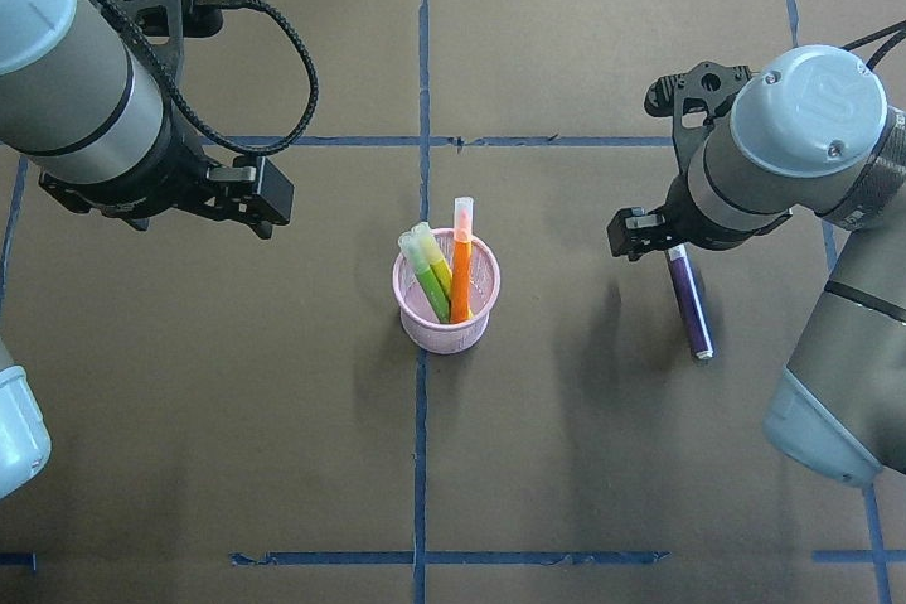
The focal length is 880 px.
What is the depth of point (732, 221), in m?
0.62
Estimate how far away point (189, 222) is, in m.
0.86
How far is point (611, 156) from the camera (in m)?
0.90
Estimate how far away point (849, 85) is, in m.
0.50
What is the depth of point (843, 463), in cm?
52.8
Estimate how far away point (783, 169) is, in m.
0.52
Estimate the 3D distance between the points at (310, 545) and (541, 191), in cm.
39.8
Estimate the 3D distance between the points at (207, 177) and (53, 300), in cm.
38.7
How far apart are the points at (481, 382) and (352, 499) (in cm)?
15.6
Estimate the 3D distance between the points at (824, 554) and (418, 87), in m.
0.58
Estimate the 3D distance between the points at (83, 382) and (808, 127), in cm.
64.9
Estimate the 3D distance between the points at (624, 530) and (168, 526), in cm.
39.6
